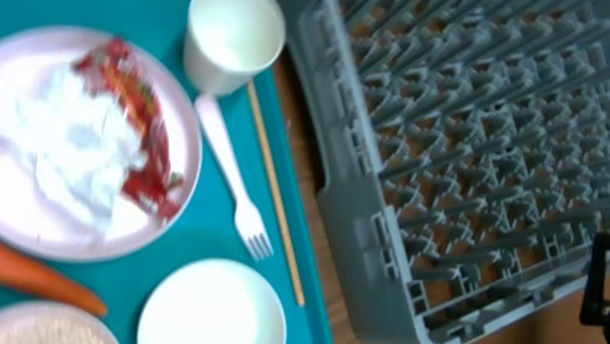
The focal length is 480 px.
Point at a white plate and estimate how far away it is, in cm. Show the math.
Location: (211, 324)
Opposite edges: (137, 336), (284, 336)
Size in pixels = 284 − 137 = 147 px
True size ≈ 11.9 cm
Distance = focal length × true size ÷ size in pixels = 480 × 11.9 ÷ 147 = 38.9 cm
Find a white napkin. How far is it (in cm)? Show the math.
Location: (66, 129)
Opposite edges: (10, 145), (81, 81)
Size in pixels = √((81 − 10)² + (145 − 81)²) = 96 px
True size ≈ 7.0 cm
Distance = focal length × true size ÷ size in pixels = 480 × 7.0 ÷ 96 = 35.0 cm
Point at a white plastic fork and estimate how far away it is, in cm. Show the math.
Location: (249, 225)
Opposite edges: (201, 97), (262, 259)
Size in pixels = √((262 − 201)² + (259 − 97)²) = 173 px
True size ≈ 15.8 cm
Distance = focal length × true size ÷ size in pixels = 480 × 15.8 ÷ 173 = 43.8 cm
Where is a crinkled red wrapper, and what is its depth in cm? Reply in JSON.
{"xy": [107, 69], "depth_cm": 35.3}
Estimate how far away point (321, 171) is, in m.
0.484
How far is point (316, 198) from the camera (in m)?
0.477
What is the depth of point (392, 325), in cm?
42.4
